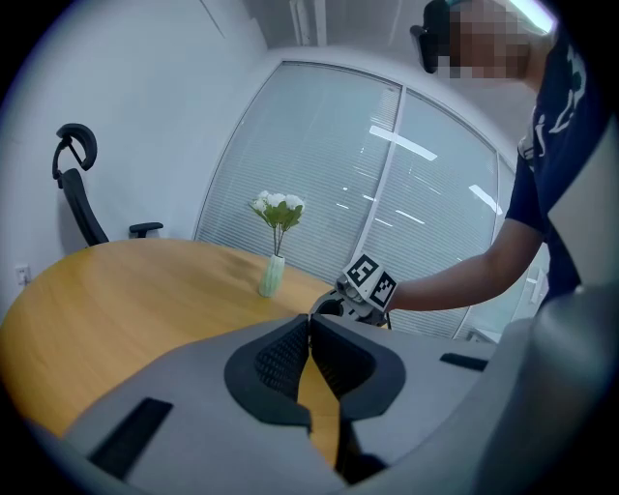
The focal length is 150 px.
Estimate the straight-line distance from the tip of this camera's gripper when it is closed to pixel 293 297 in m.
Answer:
0.389

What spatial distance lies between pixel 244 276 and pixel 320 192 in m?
0.636

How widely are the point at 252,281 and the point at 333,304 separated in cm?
30.0

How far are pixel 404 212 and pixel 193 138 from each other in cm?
153.3

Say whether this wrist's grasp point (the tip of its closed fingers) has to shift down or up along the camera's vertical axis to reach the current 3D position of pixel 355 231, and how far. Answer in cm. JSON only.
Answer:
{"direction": "up", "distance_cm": 13.4}

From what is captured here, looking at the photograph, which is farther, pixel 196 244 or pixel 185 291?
pixel 196 244

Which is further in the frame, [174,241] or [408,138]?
[408,138]

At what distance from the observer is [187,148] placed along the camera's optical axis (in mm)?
756

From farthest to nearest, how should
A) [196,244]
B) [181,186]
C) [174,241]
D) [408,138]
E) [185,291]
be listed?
[181,186], [408,138], [196,244], [174,241], [185,291]

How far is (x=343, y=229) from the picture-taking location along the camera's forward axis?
845mm

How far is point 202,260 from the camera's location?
45.1 centimetres

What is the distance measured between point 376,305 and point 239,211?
0.948 m

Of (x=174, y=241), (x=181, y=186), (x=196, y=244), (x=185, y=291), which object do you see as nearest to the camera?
(x=185, y=291)

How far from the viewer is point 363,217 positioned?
0.827m

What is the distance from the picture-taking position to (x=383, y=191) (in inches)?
31.41

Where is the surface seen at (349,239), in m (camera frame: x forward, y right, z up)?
(0.845, 0.242, 0.035)

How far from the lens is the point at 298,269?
2.889ft

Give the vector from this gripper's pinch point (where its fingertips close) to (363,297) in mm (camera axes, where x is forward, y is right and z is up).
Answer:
(112, 81, -32)

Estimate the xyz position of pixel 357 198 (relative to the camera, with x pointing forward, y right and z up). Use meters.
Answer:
(0.825, 0.290, 0.278)

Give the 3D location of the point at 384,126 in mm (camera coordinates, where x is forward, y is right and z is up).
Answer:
(769, 519, 817)

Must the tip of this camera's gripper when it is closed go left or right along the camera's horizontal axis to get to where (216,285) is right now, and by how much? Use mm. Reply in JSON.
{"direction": "left", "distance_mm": 262}

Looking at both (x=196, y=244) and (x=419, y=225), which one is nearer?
(x=196, y=244)

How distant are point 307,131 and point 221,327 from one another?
109.8 centimetres

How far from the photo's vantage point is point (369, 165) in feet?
2.631

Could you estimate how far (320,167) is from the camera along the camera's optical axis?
2.742 feet

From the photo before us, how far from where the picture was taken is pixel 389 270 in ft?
2.692

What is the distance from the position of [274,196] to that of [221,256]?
1.237 ft
